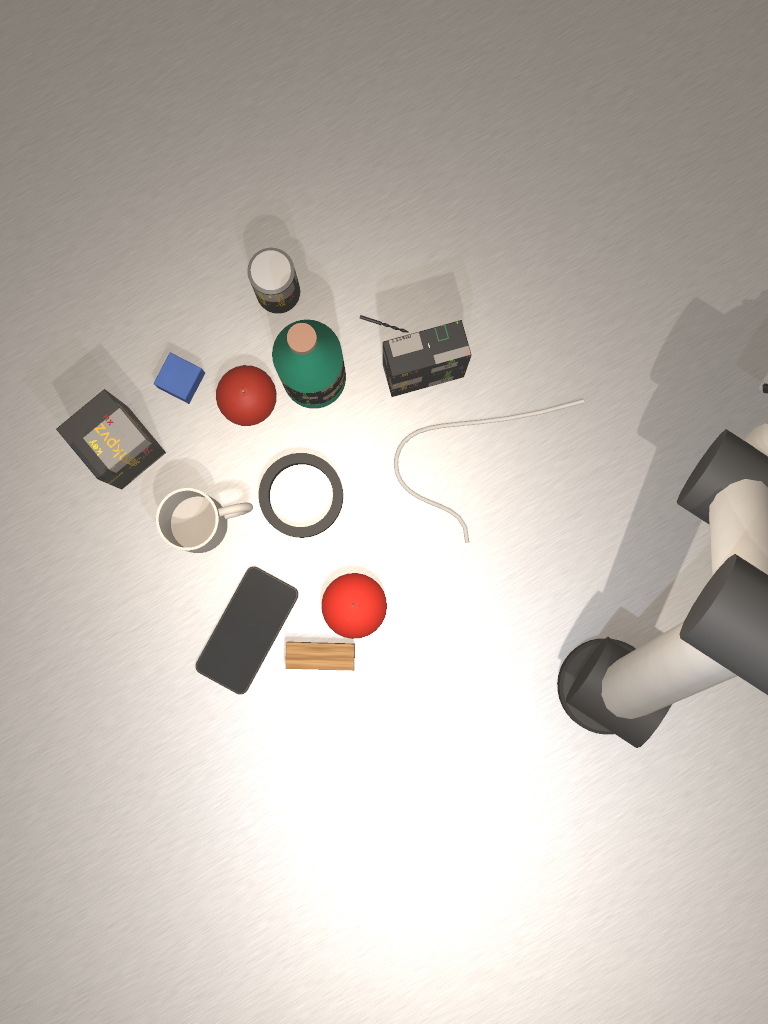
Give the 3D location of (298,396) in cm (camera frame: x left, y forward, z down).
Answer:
(9.7, 190.0, -13.1)

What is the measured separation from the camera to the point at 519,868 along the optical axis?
77.55 inches

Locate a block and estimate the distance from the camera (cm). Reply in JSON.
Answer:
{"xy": [179, 378], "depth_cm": 195.9}

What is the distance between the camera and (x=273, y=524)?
1968 millimetres

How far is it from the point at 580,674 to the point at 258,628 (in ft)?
1.277

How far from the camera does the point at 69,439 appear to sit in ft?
5.991

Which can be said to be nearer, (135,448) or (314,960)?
(135,448)

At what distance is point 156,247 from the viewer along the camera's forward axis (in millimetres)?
2010

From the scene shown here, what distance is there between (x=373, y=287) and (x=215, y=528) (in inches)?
14.20

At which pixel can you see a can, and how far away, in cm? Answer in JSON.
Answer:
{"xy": [274, 280], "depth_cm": 187.2}

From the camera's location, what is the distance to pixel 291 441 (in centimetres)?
199.7

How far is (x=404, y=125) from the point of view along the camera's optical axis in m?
2.017

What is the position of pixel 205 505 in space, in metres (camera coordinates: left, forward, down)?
(0.212, 1.989, -0.008)

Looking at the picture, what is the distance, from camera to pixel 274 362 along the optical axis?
1.811 m

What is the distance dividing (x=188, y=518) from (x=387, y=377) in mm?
290

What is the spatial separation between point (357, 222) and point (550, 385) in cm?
30.4

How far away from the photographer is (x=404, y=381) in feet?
6.185

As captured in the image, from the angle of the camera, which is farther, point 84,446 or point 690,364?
point 690,364
